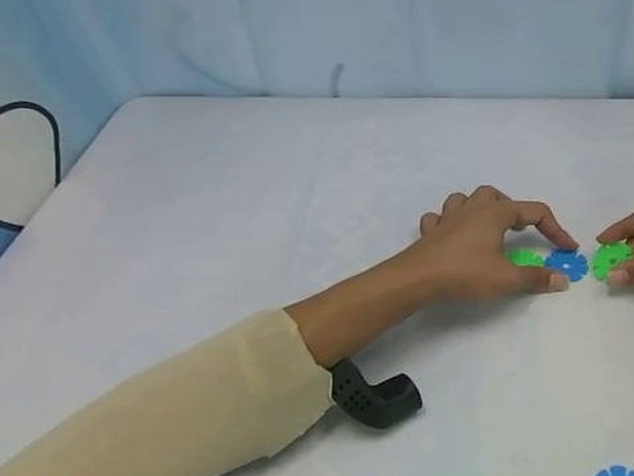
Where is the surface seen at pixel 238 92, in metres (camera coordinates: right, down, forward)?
(-0.081, -0.169, 0.703)

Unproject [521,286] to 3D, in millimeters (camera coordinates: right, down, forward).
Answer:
(139, 38, 433)

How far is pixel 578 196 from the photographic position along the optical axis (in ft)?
1.678

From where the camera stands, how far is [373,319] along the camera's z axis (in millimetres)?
406

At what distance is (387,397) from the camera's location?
409 mm

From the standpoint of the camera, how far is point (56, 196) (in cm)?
64.6

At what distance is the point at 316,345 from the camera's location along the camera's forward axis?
1.315 feet

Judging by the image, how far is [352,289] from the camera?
40.4 cm

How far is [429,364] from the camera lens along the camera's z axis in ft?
1.472

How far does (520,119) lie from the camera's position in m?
0.596

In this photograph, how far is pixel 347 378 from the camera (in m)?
0.407

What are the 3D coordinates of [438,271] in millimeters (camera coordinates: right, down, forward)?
(76, 24, 411)
